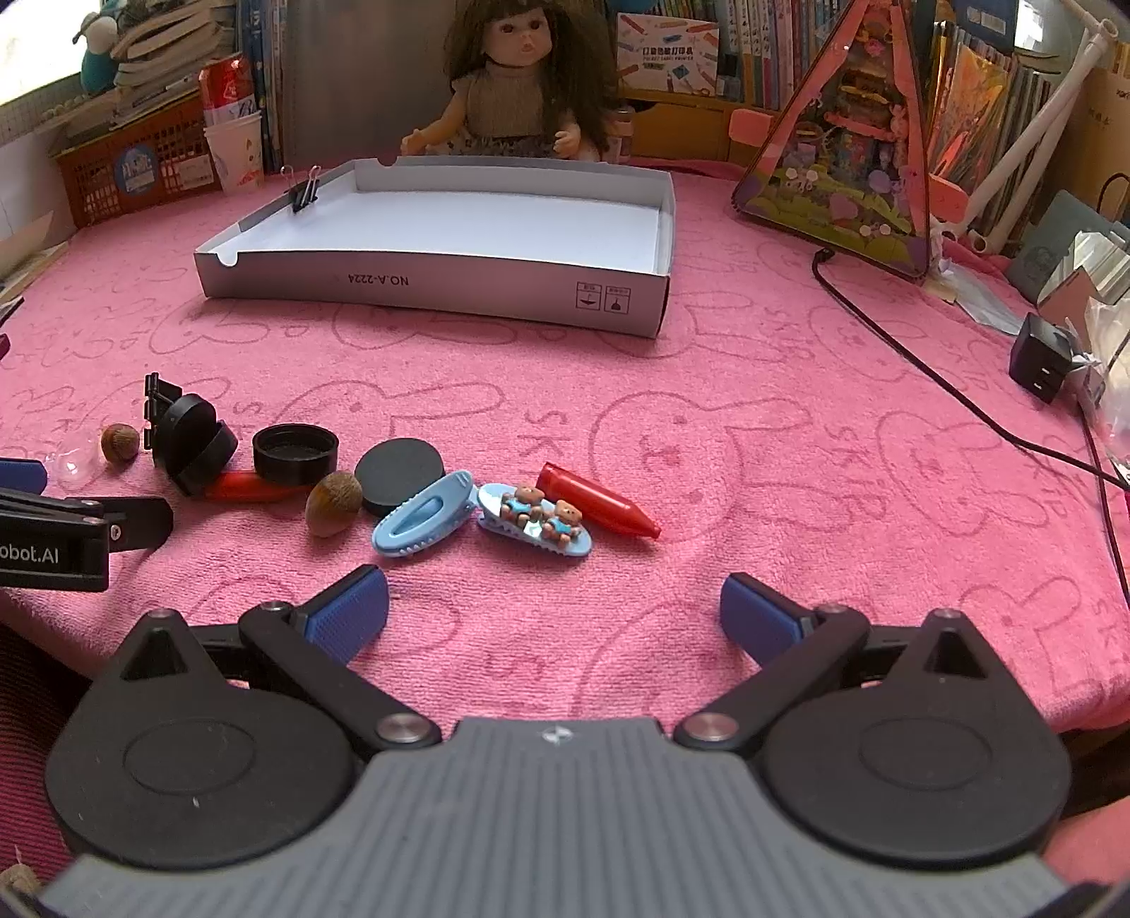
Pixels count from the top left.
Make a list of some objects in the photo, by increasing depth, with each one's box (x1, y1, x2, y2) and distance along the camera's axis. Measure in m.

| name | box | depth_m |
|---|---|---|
| black plastic clip | [143, 373, 237, 496] | 0.159 |
| brown nut | [305, 472, 362, 537] | 0.161 |
| blue hair clip | [372, 470, 477, 556] | 0.166 |
| blue hair clip | [477, 483, 592, 557] | 0.168 |
| red crayon | [537, 463, 661, 538] | 0.170 |
| black round cap | [253, 424, 339, 486] | 0.176 |
| brown nut | [100, 423, 141, 466] | 0.178 |
| black round cap | [355, 438, 445, 517] | 0.182 |
| pink triangular toy house | [733, 0, 929, 278] | 0.350 |
| black binder clip | [280, 165, 321, 213] | 0.368 |
| white cardboard box lid | [196, 156, 674, 276] | 0.390 |
| doll | [400, 0, 616, 160] | 0.430 |
| paper cup | [204, 112, 265, 193] | 0.459 |

